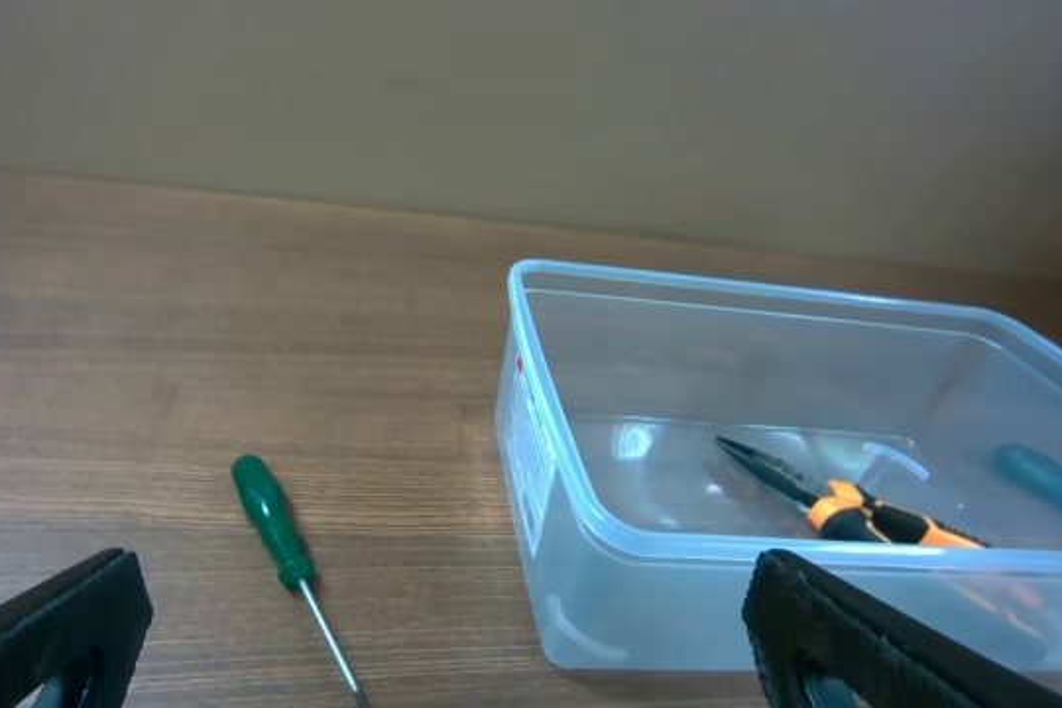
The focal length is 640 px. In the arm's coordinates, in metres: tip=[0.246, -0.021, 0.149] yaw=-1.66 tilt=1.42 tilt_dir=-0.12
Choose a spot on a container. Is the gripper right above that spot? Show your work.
Container: at (876, 386)
Going straight down, the gripper lands: below the picture
Gap right in the picture ≈ 0.290 m
Gap up in the picture ≈ 0.258 m
Picture right, in the arm's axes = (cos(yaw), sin(yaw)) = (cos(-1.66), sin(-1.66)) = (-0.089, -0.996)
Picture up, in the arm's axes = (-sin(yaw), cos(yaw)) = (0.996, -0.089)
Move = gap right · picture right + gap up · picture up = 0.290 · (-0.089, -0.996) + 0.258 · (0.996, -0.089) = (0.231, -0.312) m
Goal = tip + move = (0.246, -0.021) + (0.231, -0.312) = (0.477, -0.333) m
Distance to move = √(0.231² + (-0.312)²) = 0.388 m
Lined up (within 0.02 m)? 0.388 ≥ 0.02, so no
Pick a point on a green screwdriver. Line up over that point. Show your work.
Green screwdriver: at (264, 500)
Going straight down, the gripper lands: below the picture
Gap right in the picture ≈ -0.062 m
Gap up in the picture ≈ 0.138 m
Picture right, in the arm's axes = (cos(yaw), sin(yaw)) = (cos(-1.66), sin(-1.66)) = (-0.089, -0.996)
Picture up, in the arm's axes = (-sin(yaw), cos(yaw)) = (0.996, -0.089)
Move = gap right · picture right + gap up · picture up = -0.062 · (-0.089, -0.996) + 0.138 · (0.996, -0.089) = (0.143, 0.049) m
Goal = tip + move = (0.246, -0.021) + (0.143, 0.049) = (0.389, 0.028) m
Distance to move = √(0.143² + 0.049²) = 0.151 m
Already lined up (within 0.02 m)? 0.151 ≥ 0.02, so no
